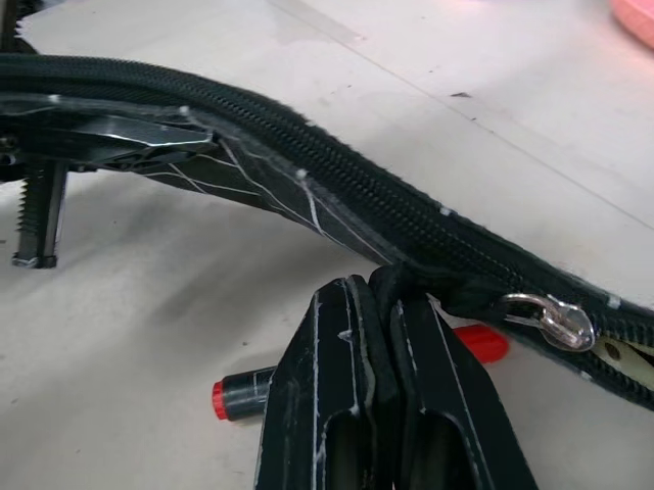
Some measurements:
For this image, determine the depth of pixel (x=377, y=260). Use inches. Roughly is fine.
Roughly 4 inches.

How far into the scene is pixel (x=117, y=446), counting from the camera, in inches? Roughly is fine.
It's roughly 7 inches from the lens.

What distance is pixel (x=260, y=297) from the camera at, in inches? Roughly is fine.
The camera is 8 inches from pixel (x=260, y=297).

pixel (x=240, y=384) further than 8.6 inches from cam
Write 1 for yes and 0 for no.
0

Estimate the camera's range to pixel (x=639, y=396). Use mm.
Pixel (x=639, y=396) sits about 84 millimetres away.

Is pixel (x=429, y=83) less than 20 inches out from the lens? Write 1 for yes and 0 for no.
1

